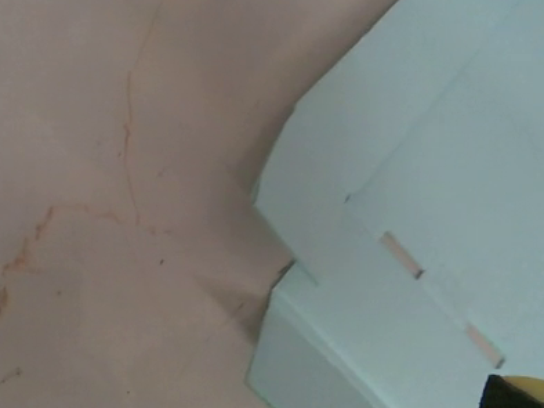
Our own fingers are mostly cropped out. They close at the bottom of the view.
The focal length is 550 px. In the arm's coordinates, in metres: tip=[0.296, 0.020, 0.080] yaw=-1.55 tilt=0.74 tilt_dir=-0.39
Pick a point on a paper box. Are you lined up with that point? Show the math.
Paper box: pixel (478, 219)
Going straight down, the gripper lands at: (132, 374)
Offset right in the picture ~ 0.128 m
Offset up in the picture ~ 0.050 m
Picture right, in the arm's axes = (cos(yaw), sin(yaw)) = (cos(-1.55), sin(-1.55)) = (0.021, -1.000)
Picture up, in the arm's axes = (-sin(yaw), cos(yaw)) = (1.000, 0.021)
Move = offset right * picture right + offset up * picture up = 0.128 * (0.021, -1.000) + 0.050 * (1.000, 0.021) = (0.053, -0.127) m
Goal = tip + move = (0.296, 0.020) + (0.053, -0.127) = (0.349, -0.107) m
Length of the move = sqrt(0.053**2 + (-0.127)**2) = 0.138 m
Lined up (within 0.02 m)? 0.138 >= 0.02, so no
